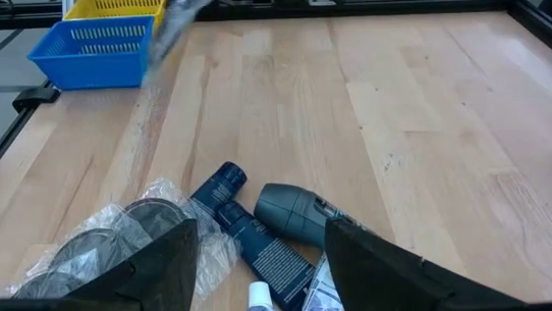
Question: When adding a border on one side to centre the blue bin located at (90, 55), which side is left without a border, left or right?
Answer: Right.

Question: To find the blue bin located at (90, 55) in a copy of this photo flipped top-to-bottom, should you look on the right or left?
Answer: Left.

